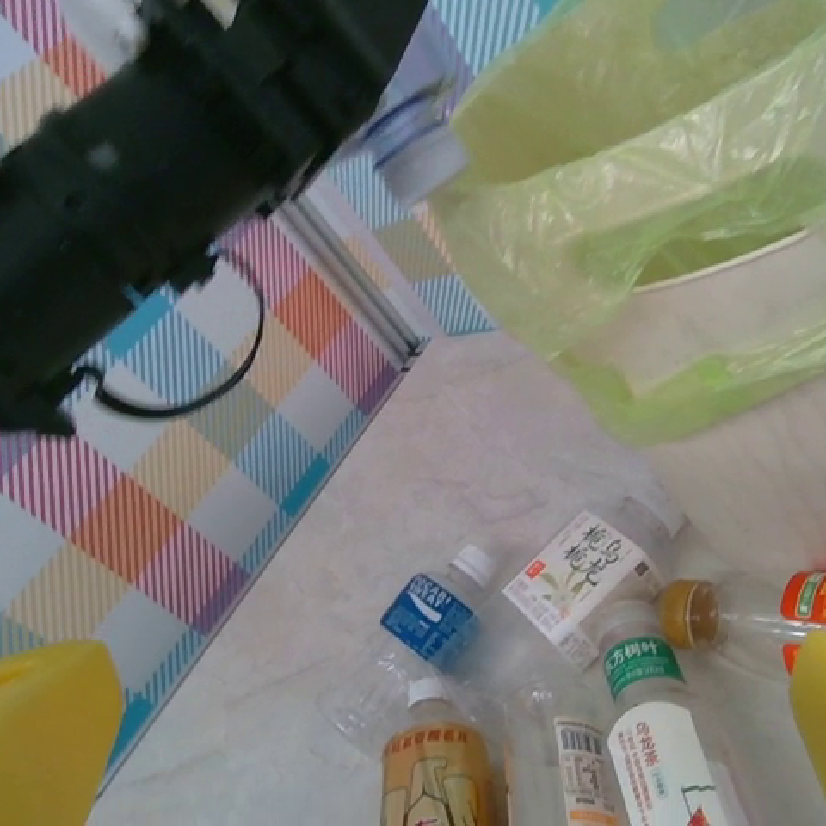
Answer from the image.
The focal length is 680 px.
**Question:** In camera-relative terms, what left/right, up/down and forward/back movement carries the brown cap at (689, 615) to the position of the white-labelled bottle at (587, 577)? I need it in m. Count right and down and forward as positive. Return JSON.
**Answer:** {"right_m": -0.047, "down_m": -0.010, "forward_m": 0.048}

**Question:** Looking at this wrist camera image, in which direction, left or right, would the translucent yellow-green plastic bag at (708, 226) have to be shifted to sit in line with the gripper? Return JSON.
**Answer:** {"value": "left"}

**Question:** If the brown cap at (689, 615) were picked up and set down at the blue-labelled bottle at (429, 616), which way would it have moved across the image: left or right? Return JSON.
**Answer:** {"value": "left"}

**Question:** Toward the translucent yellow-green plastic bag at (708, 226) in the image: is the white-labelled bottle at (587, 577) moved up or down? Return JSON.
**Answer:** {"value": "up"}

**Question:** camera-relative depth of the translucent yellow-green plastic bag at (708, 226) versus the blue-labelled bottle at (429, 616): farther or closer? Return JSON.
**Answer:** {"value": "closer"}

